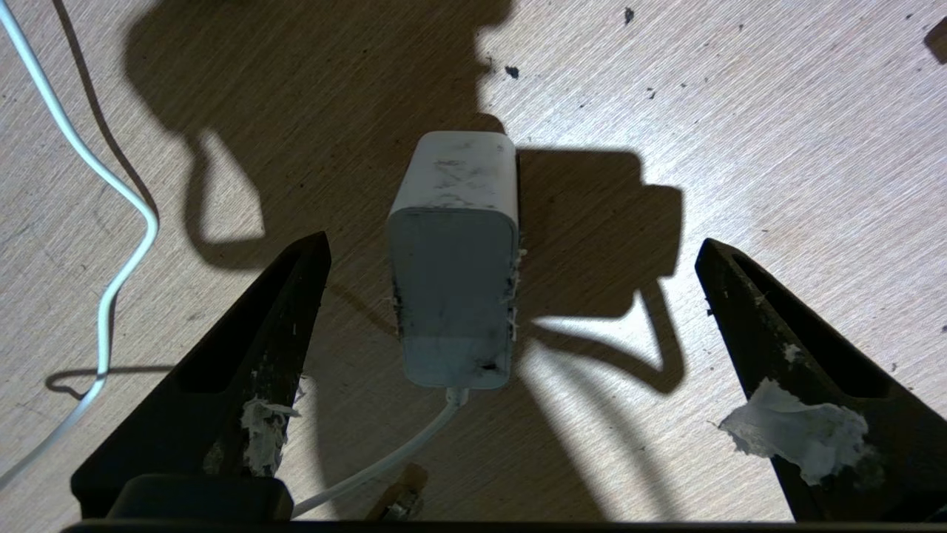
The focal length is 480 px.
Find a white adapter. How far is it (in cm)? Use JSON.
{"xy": [455, 209], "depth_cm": 10.1}
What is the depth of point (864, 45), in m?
0.143
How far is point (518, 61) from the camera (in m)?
0.152
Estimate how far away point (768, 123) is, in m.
0.151
